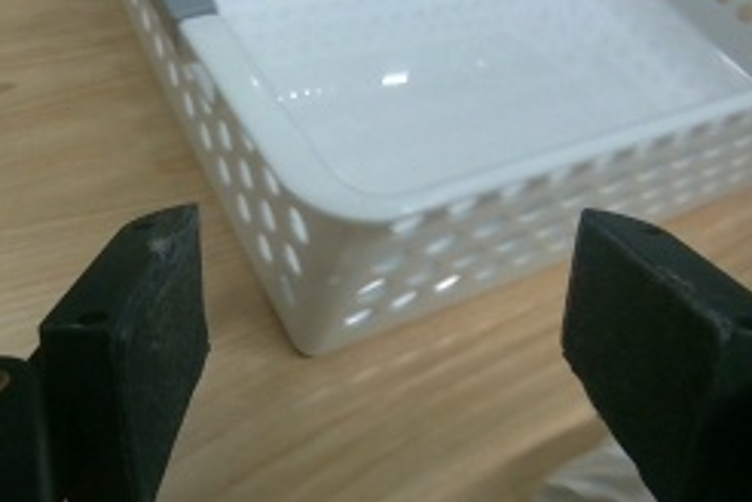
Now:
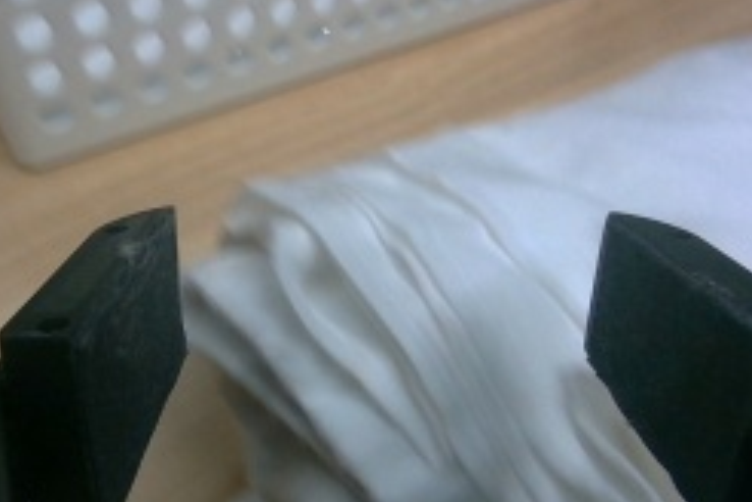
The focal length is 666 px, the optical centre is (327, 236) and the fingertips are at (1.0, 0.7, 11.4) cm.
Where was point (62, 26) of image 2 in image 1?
[415, 252]
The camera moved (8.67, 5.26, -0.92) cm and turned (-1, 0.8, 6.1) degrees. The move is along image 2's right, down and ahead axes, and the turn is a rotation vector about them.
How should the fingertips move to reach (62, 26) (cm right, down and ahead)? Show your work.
Match in image 1: (415, 252)
Lens distortion: small
Without the rotation = (415, 252) rotated by (1, -0.8, -6.1) degrees = (406, 231)
Disparity in x = 406 - 62 = 344 px
Pixels from centre = 406 - 327 = 79 px
Depth = (focal length * move right - pixels from centre * move ahead) / disparity = (666 * 8.67 - 79 * (-0.92)) / 344 = (5774.22 - (-72.68)) / 344 = 5846.9 / 344 = 17.0 cm
Right of the camera = (x - centre x) * depth / focal length = (62 - 327) * 17.0 / 666 = -6.8 cm
Down from the camera = (y - centre y) * depth / focal length = (26 - 236) * 17.0 / 666 = -5.4 cm
Offset = (right, down, depth) - fingertips = (-6.8, -5.4, 17.0) - (1.0, 0.7, 11.4) = (-7.8, -6.1, 5.6) cm
Would the fingertips close on that exact spot? no
